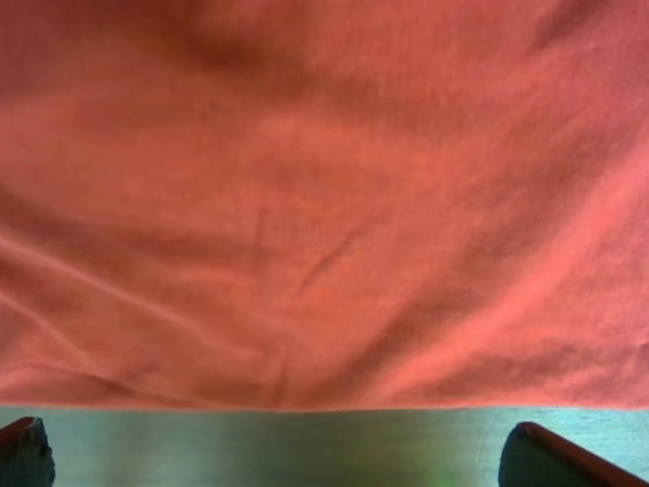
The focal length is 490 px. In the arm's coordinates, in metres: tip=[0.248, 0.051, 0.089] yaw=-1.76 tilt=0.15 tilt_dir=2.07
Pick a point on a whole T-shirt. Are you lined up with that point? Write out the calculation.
Whole T-shirt: at (245, 203)
Going straight down, the gripper lands at: (308, 228)
Gap right in the picture ~ -0.024 m
Gap up in the picture ~ 0.009 m
Picture right, in the arm's axes = (cos(yaw), sin(yaw)) = (cos(-1.76), sin(-1.76)) = (-0.188, -0.982)
Picture up, in the arm's axes = (-sin(yaw), cos(yaw)) = (0.982, -0.188)
Move = gap right * picture right + gap up * picture up = -0.024 * (-0.188, -0.982) + 0.009 * (0.982, -0.188) = (0.013, 0.022) m
Target = tip + move = (0.248, 0.051) + (0.013, 0.022) = (0.261, 0.073) m
Distance to move = sqrt(0.013**2 + 0.022**2) = 0.026 m
Lined up (within 0.02 m)? 0.026 >= 0.02, so no
